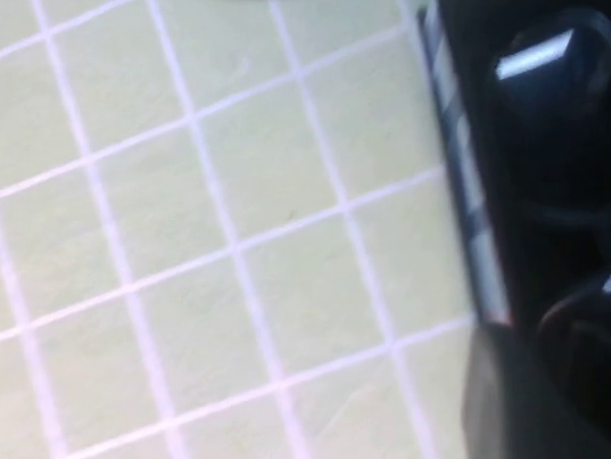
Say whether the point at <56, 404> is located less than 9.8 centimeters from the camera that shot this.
Nope.

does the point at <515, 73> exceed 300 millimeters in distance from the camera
Nope.

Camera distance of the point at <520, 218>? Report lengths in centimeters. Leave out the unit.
19.2

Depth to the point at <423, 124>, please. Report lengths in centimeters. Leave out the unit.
23.0

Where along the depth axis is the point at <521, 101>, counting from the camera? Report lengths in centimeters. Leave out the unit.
19.8

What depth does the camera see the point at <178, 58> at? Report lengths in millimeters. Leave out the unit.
242

